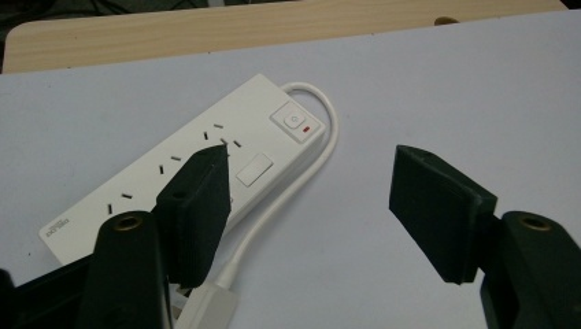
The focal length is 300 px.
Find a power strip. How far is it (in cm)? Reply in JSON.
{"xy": [272, 133], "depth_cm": 25.1}
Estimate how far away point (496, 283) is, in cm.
6.8
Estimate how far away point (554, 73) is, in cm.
37.5
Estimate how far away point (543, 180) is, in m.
0.30
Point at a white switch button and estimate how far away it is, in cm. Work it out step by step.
Position in the image: (261, 162)
Opposite edges: (243, 181), (266, 158)
Size in pixels = sqrt((266 - 243)^2 + (181 - 158)^2) = 33 px
Actual size: about 2.6 cm
Distance from the camera = focal length * actual size / size in pixels = 300 * 2.6 / 33 = 23.6 cm
